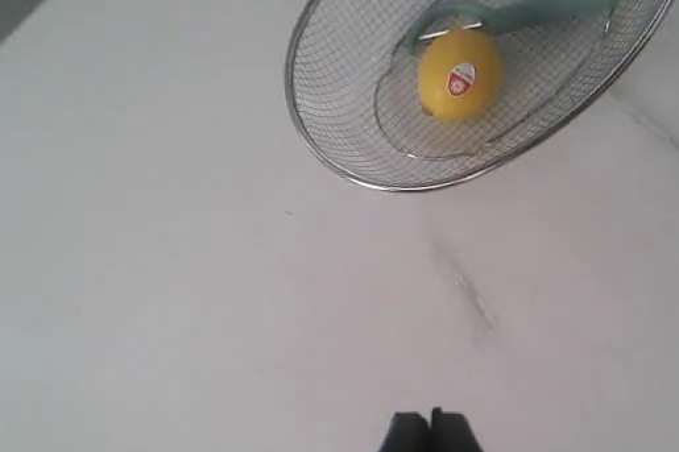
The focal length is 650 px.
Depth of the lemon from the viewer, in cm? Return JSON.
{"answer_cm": 43.8}
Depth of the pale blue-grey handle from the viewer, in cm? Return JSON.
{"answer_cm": 48.4}
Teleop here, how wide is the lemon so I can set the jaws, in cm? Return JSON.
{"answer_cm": 5.9}
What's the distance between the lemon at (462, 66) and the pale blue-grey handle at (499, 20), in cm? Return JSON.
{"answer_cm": 7.4}
